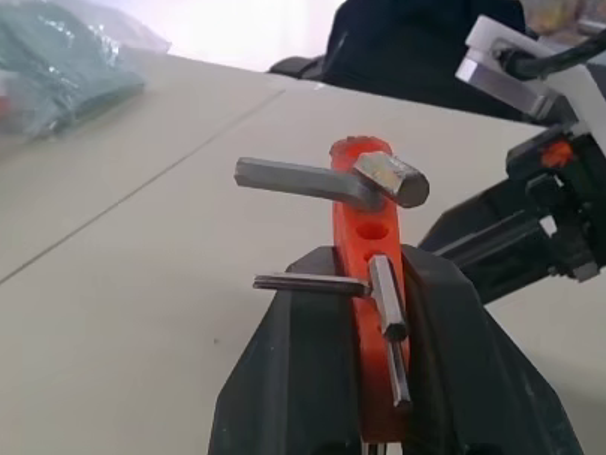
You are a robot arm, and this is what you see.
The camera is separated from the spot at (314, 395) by 6.2 cm.
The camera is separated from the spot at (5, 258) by 31.8 cm.
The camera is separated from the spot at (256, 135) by 51.4 cm.
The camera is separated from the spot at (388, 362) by 7.1 cm.
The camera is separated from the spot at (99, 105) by 50.2 cm.
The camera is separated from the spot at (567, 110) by 20.9 cm.
